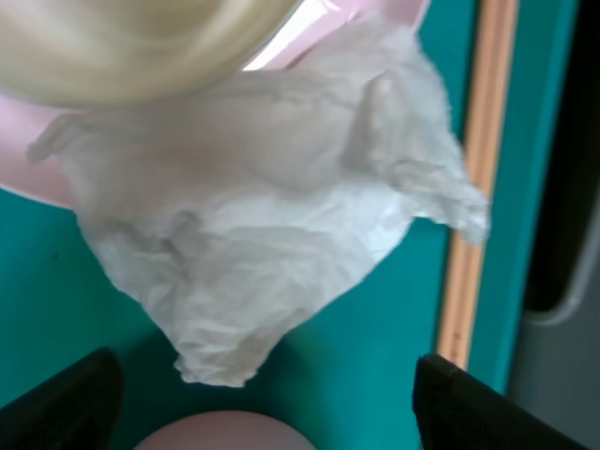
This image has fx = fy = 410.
Operator: Report the point-to-point distance between the spot at (86, 346) and the spot at (163, 153). Give it in centimetres. Return JSON.
Robot: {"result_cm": 9.4}
Operator: Between the spot at (163, 153) and the spot at (593, 314), which is further from where the shot was taken? Return JSON.
Robot: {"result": "spot at (593, 314)"}
Operator: Could you tell me how far apart the spot at (181, 270) and the spot at (101, 146) really are in centimetres? Return JSON.
Robot: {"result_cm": 4.3}
Operator: Is the spot at (101, 146) in excess of 5cm from the lens? Return JSON.
Robot: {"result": true}
Operator: What's the z-distance of the spot at (181, 270) from the camera in centimetres? Return JSON.
Robot: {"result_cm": 11.5}
Operator: How much distance separates the camera from the spot at (313, 101) in centimetres? Return JSON.
Robot: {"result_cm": 12.2}
Operator: Which is at less depth: the spot at (86, 346) or the spot at (338, 229)? Return JSON.
Robot: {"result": "spot at (338, 229)"}
